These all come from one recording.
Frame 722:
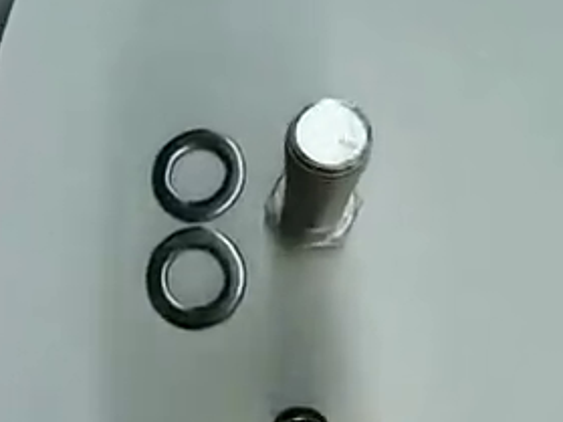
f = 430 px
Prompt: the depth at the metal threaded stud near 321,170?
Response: I'd say 9.0 cm.

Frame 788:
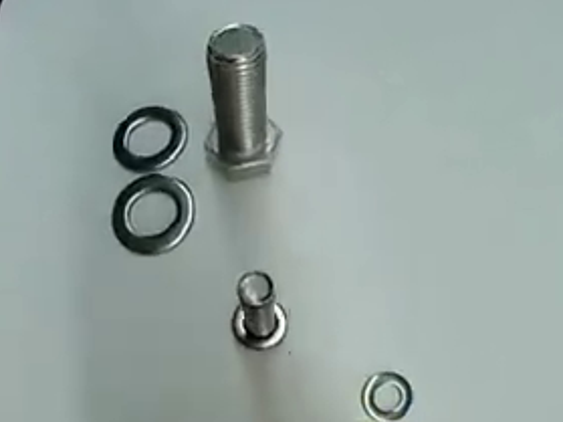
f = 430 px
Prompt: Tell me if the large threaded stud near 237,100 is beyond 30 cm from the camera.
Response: No.

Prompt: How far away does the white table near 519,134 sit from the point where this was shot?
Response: 20.1 cm or so.

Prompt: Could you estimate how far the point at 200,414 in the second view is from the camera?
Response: Approximately 14.2 cm.

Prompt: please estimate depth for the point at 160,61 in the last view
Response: 21.3 cm, roughly.

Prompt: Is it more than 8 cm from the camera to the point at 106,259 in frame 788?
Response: Yes.

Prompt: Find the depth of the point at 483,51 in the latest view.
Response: It's about 22.7 cm away.

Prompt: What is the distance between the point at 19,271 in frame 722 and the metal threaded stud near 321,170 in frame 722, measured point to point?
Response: 13.6 cm

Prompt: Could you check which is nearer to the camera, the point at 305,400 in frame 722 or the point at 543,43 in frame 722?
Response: The closer one is the point at 305,400 in frame 722.

